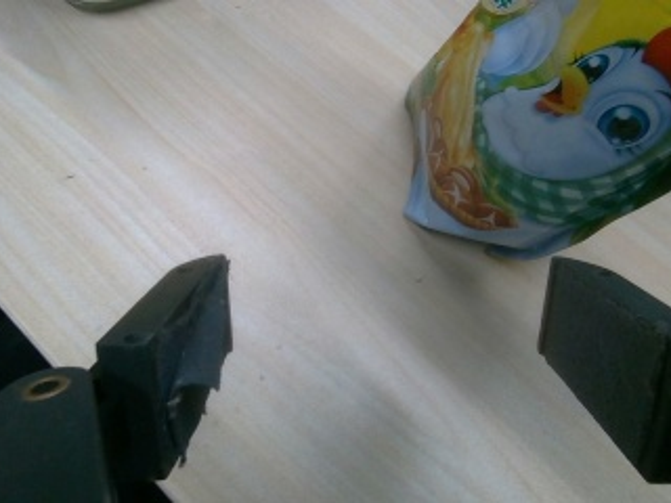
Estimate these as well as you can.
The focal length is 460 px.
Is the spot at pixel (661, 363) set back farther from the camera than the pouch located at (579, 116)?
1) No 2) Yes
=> 1) No
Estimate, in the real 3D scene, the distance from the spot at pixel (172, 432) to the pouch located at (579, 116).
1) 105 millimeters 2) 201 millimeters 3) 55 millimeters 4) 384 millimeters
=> 1) 105 millimeters
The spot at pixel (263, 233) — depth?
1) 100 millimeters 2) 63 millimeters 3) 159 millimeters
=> 3) 159 millimeters
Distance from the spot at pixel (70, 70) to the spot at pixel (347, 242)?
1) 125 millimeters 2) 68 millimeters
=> 1) 125 millimeters
